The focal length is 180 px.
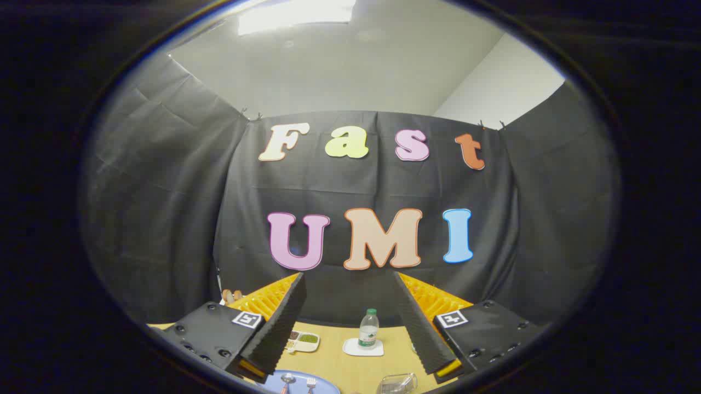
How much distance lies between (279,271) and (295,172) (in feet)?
1.93

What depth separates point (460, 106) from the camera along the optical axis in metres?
1.76

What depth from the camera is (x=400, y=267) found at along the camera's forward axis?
74.3cm

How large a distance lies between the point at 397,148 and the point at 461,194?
0.46 metres

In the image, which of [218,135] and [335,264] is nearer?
[335,264]

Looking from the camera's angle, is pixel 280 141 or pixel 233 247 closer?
pixel 233 247

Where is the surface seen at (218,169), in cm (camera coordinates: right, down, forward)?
(-82.5, -24.2, 84.3)

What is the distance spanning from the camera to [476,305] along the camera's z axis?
0.211 feet

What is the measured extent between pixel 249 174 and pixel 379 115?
92.5 cm

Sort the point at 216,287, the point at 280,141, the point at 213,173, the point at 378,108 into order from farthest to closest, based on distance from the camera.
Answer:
the point at 378,108 > the point at 280,141 > the point at 213,173 > the point at 216,287

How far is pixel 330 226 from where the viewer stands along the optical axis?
2.661ft

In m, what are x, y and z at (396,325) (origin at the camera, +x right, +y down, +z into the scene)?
(0.201, 0.674, 0.653)

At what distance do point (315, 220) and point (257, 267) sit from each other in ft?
1.34

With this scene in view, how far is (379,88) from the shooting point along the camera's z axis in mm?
2068

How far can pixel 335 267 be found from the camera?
0.76 m

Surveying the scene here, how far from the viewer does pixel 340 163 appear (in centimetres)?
92.2

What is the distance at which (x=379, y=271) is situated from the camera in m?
0.75

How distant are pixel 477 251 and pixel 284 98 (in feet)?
9.96

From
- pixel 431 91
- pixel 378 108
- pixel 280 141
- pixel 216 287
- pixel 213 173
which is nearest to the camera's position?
pixel 216 287

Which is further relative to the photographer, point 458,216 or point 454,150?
point 454,150

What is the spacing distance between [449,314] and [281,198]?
0.91 metres

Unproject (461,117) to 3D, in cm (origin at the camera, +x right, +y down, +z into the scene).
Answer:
(139.6, -129.0, 177.2)

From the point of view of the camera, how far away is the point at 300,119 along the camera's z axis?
1.08m
